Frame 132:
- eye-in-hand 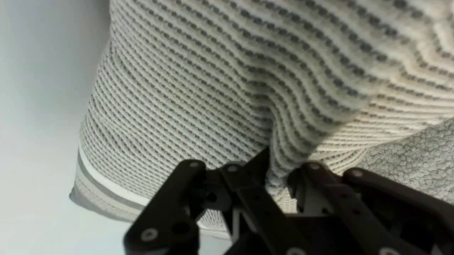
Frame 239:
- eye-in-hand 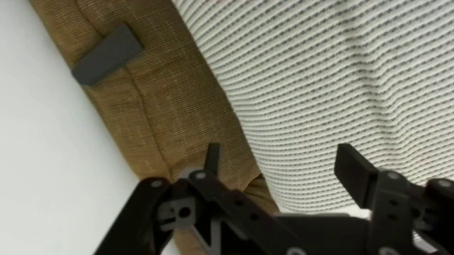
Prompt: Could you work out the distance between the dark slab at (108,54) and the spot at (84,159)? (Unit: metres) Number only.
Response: 0.205

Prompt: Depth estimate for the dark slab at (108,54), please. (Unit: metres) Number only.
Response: 0.426

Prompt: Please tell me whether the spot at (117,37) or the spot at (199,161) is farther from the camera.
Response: spot at (199,161)

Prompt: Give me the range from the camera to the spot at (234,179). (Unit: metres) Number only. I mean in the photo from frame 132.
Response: 0.116

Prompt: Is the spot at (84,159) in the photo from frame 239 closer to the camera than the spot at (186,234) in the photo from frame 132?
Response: Nope.

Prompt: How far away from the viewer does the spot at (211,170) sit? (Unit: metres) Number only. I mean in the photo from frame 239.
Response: 0.126

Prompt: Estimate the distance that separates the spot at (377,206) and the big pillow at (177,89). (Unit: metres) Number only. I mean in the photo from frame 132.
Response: 0.123

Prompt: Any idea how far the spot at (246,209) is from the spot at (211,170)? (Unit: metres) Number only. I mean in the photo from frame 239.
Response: 0.040

